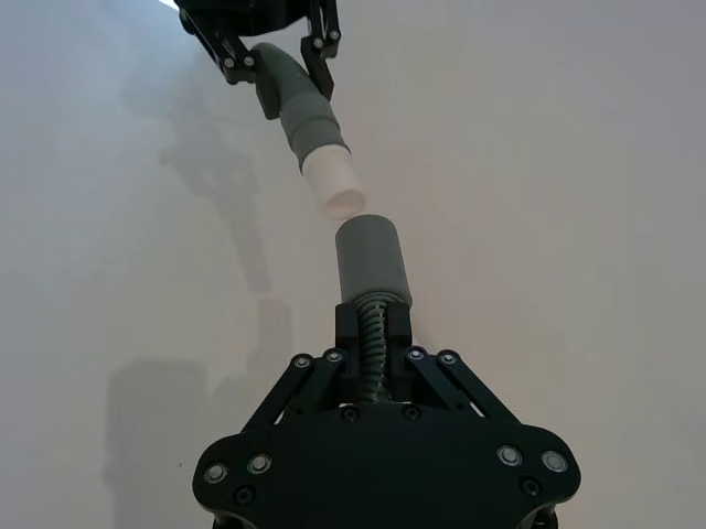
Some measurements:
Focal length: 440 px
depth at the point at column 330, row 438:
0.105 m
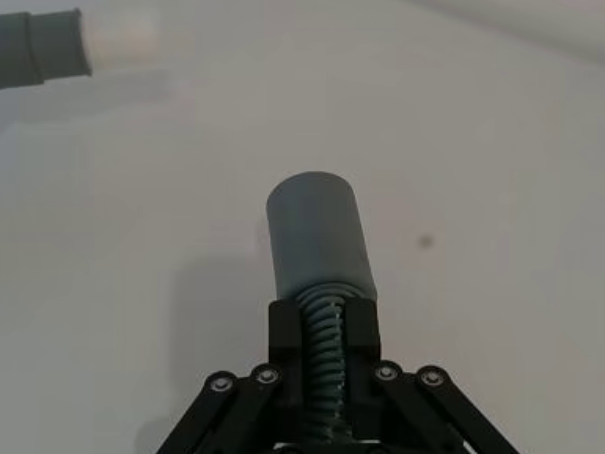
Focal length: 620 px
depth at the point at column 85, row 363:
0.211 m
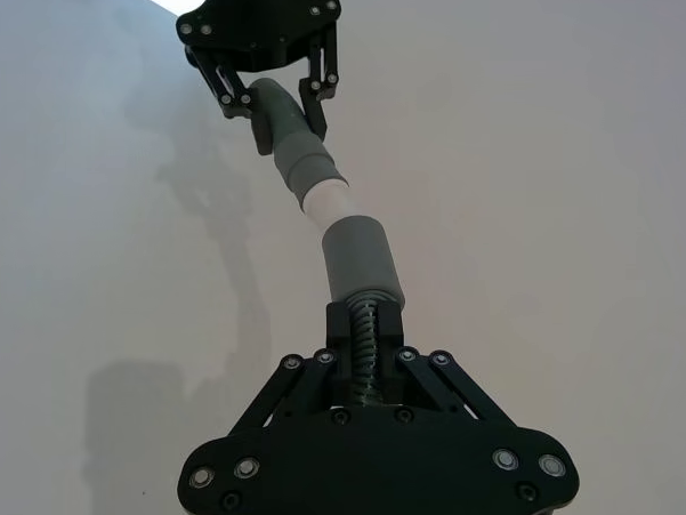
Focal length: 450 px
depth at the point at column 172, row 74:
0.421 m
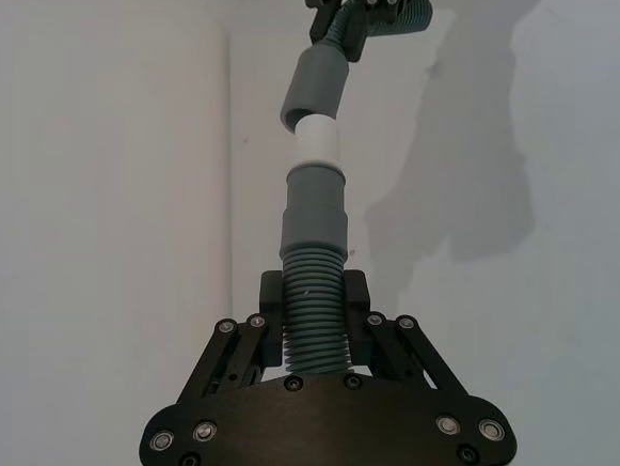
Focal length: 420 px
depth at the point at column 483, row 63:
0.315 m
